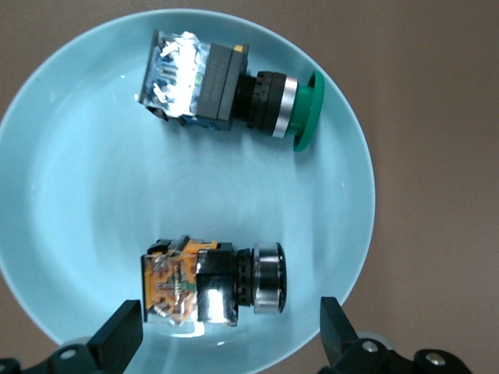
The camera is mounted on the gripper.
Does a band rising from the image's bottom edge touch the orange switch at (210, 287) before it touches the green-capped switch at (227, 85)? yes
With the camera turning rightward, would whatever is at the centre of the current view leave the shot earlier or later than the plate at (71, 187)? later
